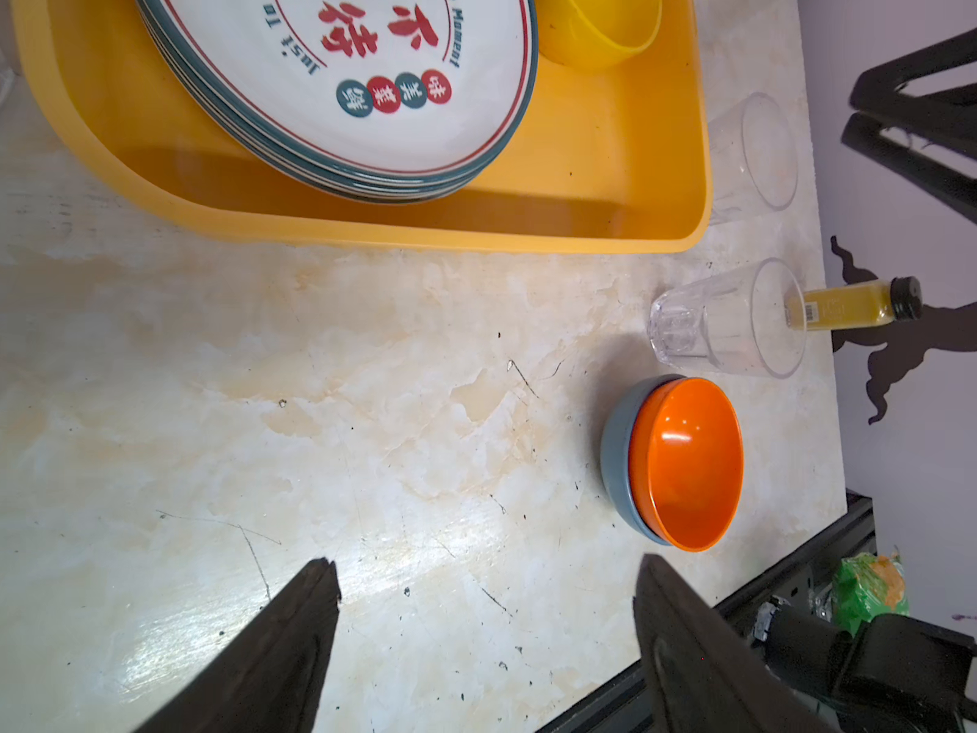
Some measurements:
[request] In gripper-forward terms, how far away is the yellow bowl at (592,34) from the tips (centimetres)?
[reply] 24.7 cm
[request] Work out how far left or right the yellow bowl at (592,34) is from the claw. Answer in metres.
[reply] Right: 0.073 m
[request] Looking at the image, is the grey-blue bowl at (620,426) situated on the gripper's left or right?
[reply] Right
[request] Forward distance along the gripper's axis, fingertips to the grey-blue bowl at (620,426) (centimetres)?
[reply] 17.3 cm
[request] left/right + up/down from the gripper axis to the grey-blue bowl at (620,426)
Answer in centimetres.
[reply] Right: 10.1 cm, down: 8.7 cm
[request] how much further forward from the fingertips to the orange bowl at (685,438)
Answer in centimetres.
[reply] 20.4 cm
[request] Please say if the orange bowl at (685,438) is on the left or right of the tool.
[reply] Right
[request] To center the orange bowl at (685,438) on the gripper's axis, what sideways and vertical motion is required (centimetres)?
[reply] Right: 17.0 cm, down: 12.3 cm
